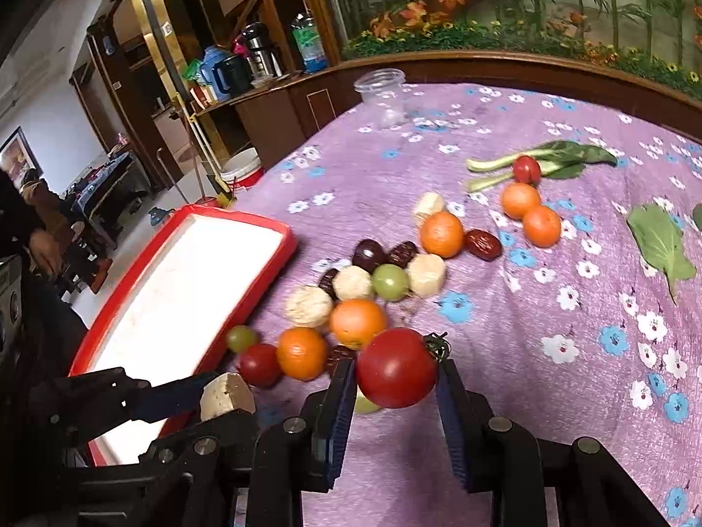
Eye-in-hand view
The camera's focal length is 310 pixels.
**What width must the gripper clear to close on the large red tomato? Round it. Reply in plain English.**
That'd be about 3 centimeters.

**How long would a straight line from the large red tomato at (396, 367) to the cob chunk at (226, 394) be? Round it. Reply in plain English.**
It's about 8 centimeters.

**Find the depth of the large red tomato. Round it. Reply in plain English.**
Somewhere near 11 centimeters.

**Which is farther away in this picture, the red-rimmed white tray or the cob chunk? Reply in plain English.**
It would be the red-rimmed white tray.

